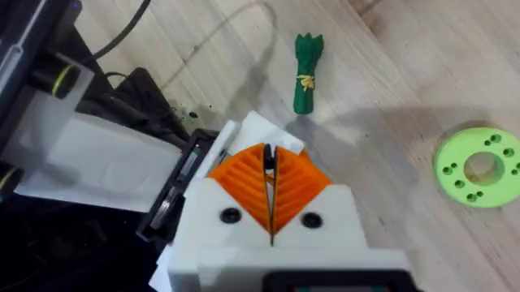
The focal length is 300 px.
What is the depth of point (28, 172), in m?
0.168
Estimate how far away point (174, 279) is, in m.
0.110
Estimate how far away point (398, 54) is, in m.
0.355
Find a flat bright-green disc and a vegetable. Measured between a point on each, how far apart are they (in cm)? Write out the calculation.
Flat bright-green disc: at (478, 165), depth: about 33.8 cm
Vegetable: at (308, 74), depth: about 37.1 cm
Offset across the image: about 22.0 cm
Depth offset = 37.1 - 33.8 = 3.3 cm
Distance = sqrt(offset across the image^2 + depth offset^2) = sqrt(22.0^2 + 3.3^2) = 22.2 cm
